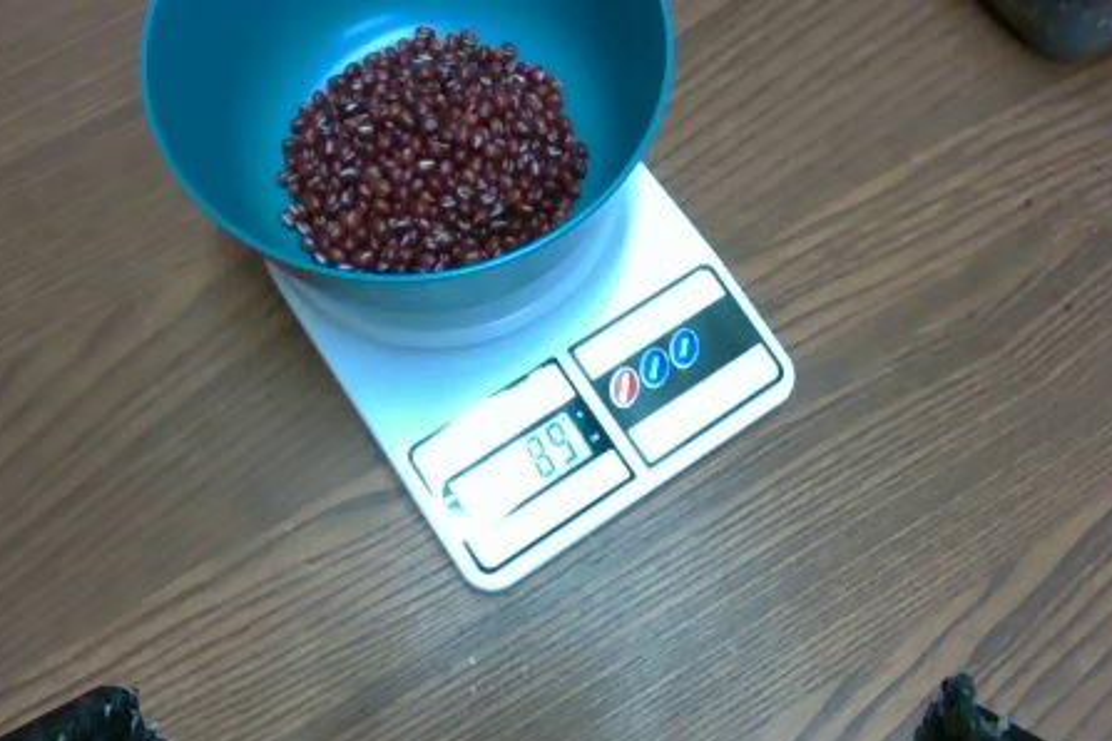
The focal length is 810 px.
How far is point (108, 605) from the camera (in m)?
0.31
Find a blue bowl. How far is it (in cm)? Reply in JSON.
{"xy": [237, 53], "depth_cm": 28.9}
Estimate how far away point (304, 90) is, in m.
0.32
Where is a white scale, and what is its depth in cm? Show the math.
Position in the image: (543, 406)
Opposite edges: (376, 436), (696, 230)
Apparent size = √((696 - 376)² + (436 - 230)²) = 381 px
Actual size ≈ 15.2 cm
Depth = focal length · actual size / apparent size = 810 · 15.2 / 381 = 32.3 cm
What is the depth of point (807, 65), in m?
0.38
